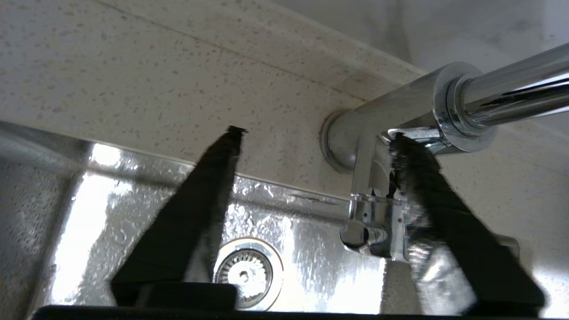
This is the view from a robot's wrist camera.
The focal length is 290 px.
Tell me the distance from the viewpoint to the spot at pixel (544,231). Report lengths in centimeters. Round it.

Approximately 30cm

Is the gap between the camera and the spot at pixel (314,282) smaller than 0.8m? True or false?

True

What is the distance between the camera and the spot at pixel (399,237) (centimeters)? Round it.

Approximately 16cm

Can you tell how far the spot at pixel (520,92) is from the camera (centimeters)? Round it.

Approximately 11cm

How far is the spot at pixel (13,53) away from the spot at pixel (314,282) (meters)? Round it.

Approximately 0.42m

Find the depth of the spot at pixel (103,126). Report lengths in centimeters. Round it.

Approximately 18cm

